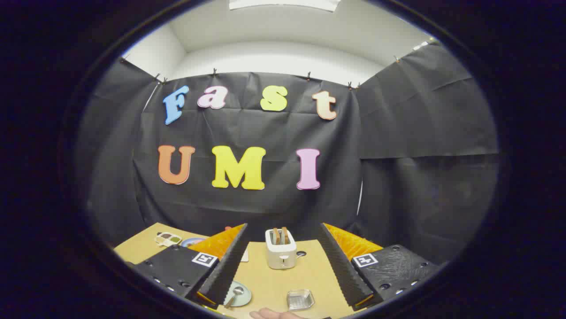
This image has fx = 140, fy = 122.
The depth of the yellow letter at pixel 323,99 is 1002 millimeters.
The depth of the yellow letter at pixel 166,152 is 748 millimeters.
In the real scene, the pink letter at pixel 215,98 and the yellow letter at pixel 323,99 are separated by 840 millimeters, point to point.
